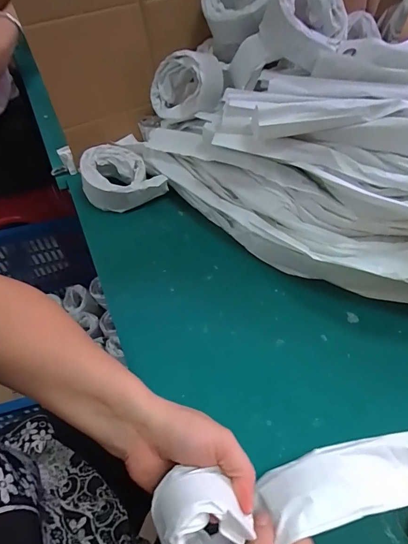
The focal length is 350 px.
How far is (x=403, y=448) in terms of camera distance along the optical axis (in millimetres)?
311

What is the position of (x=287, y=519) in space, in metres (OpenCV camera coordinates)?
(0.064, 0.188, 0.266)

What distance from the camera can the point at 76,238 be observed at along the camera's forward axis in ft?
3.32

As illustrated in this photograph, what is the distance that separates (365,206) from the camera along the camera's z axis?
0.41 meters

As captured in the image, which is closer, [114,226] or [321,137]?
[321,137]

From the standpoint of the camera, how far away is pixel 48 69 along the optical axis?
591mm

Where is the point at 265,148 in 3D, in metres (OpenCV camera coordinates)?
(0.073, -0.146, 0.420)

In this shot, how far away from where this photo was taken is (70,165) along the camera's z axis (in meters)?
0.60

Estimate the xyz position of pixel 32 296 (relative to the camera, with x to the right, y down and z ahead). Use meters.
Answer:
(-0.162, 0.023, 0.335)

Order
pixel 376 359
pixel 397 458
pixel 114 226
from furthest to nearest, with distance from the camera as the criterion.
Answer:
pixel 114 226 → pixel 376 359 → pixel 397 458

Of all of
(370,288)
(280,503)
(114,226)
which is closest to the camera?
(280,503)

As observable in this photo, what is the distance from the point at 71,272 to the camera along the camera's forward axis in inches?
47.86

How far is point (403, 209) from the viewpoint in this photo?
15.52 inches

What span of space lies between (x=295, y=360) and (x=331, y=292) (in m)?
0.11

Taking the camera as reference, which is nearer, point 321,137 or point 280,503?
point 280,503

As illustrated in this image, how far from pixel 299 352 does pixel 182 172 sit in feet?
0.98

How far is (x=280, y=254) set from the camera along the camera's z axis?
0.47 meters

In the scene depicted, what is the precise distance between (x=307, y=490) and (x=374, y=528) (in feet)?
0.35

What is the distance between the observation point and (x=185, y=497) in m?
0.24

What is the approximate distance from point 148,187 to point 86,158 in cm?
10.4

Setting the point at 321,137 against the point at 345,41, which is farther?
the point at 345,41

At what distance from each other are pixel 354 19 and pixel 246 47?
245 mm

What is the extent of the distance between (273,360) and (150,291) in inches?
6.93
